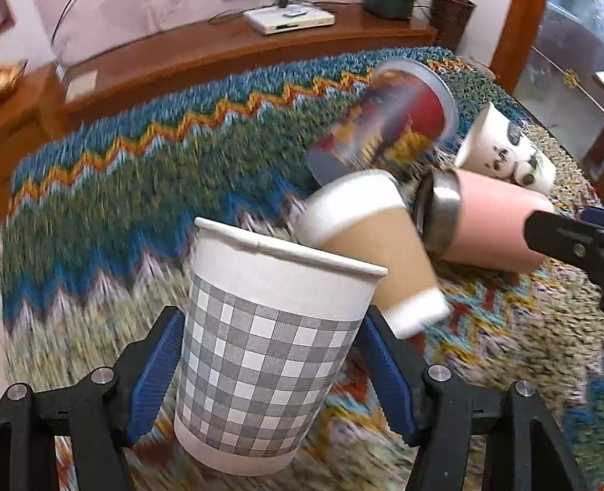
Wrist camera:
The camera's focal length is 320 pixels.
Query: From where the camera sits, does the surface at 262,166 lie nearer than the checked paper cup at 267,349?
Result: no
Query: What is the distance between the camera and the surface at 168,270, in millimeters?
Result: 208
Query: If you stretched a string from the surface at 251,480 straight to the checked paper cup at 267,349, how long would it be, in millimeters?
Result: 127
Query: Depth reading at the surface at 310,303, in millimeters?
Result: 84
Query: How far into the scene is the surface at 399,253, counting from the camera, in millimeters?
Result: 158
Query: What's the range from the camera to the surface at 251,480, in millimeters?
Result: 146
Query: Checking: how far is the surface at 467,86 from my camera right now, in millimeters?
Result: 360
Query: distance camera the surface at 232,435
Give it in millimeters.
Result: 88
